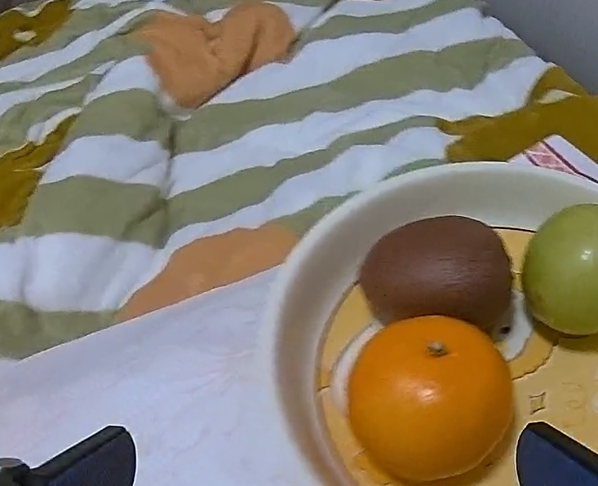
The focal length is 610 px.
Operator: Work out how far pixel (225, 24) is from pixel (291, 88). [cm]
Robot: Around 15.3 cm.
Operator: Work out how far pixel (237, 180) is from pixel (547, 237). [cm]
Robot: Around 43.5 cm.
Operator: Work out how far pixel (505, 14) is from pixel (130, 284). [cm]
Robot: Around 83.4 cm.
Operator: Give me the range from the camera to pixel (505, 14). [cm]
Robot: Around 100.3 cm.
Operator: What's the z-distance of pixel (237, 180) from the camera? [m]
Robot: Around 0.627 m.
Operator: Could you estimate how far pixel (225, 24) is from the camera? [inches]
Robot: Around 31.2 in.
